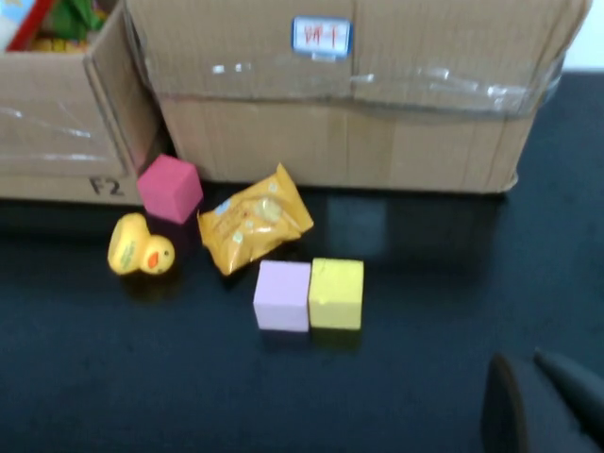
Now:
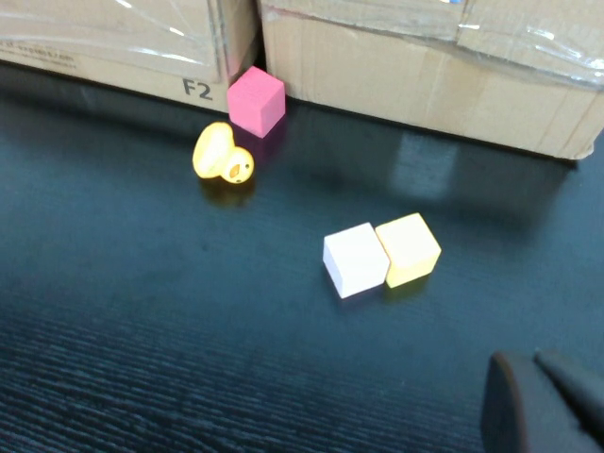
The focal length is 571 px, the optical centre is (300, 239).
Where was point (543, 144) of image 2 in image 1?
[465, 183]
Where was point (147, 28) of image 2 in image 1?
[42, 133]
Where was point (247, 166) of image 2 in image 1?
[167, 253]
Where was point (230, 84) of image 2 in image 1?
[139, 175]
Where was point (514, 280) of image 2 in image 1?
[466, 324]
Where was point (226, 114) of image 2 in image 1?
[142, 206]
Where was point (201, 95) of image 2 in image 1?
[111, 192]
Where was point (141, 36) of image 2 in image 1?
[37, 142]
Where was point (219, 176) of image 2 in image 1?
[138, 269]
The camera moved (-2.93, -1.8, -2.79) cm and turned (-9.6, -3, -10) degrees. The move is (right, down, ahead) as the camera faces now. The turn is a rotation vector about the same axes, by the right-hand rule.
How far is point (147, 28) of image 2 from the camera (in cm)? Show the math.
Same point in image 1: (42, 133)
Lens distortion: small
Without the rotation = (42, 133) rotated by (9.6, 3, 10) degrees = (96, -9)
Parallax in x = 96 − 147 = -51 px
Pixels from centre = 96 − 300 = -204 px
Depth = (focal length × move right − pixels from centre × move ahead) / parallax = (571 × (-2.93) − (-204) × (-2.79)) / (-51) = (-1673.03 − 569.16) / (-51) = -2242.19 / (-51) = 44.0 cm
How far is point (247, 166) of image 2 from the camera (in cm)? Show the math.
Same point in image 1: (167, 253)
Lens distortion: small
Without the rotation = (167, 253) rotated by (9.6, 3, 10) degrees = (205, 137)
Parallax in x = 205 − 247 = -42 px
Pixels from centre = 205 − 300 = -95 px
Depth = (focal length × move right − pixels from centre × move ahead) / parallax = (571 × (-2.93) − (-95) × (-2.79)) / (-42) = (-1673.03 − 265.05) / (-42) = -1938.08 / (-42) = 46.1 cm
